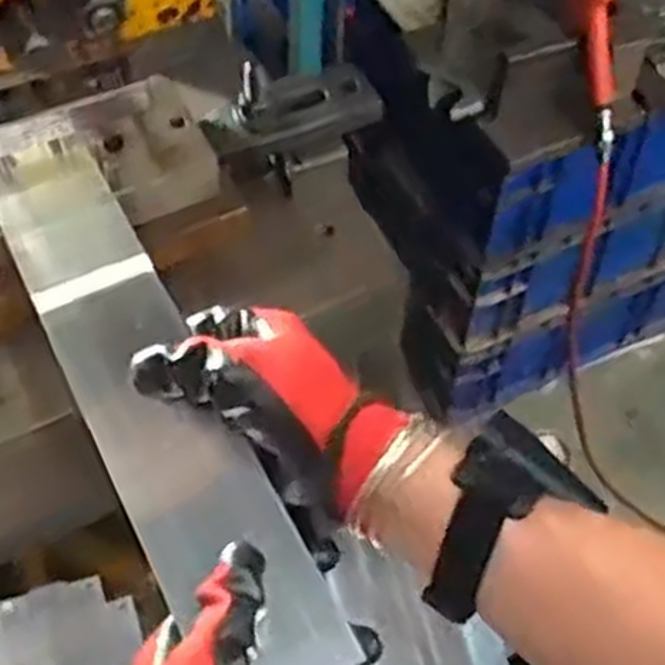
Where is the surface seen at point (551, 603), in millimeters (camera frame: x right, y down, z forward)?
(88, 107, 414)

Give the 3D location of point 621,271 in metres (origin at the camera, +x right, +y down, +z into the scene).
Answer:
(0.372, -0.079, 1.290)

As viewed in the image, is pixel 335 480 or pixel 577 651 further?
pixel 335 480

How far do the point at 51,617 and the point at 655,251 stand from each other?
3.017 feet

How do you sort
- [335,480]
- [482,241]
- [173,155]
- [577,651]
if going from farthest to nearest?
[482,241]
[173,155]
[335,480]
[577,651]

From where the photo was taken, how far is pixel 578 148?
0.95 m

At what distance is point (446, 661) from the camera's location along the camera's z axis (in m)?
0.64

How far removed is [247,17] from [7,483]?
1018mm

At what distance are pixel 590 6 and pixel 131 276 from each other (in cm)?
54.4

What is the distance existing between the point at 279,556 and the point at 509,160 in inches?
22.26

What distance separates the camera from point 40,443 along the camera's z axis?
1.921 feet

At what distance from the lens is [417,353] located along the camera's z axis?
1.28 m

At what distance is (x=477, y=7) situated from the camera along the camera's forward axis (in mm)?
1071

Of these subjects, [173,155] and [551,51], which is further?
[551,51]

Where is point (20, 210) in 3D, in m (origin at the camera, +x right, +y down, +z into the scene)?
(-0.168, -0.067, 0.558)

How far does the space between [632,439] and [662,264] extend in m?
0.28

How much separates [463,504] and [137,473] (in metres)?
0.15

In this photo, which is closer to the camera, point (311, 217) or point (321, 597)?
point (321, 597)

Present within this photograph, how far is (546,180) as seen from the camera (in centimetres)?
103.4

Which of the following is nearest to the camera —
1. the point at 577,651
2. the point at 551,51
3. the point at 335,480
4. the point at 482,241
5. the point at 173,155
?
the point at 577,651

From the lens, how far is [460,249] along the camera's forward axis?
3.678 ft

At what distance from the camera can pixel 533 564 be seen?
0.42 meters

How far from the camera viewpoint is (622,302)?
135.5 cm
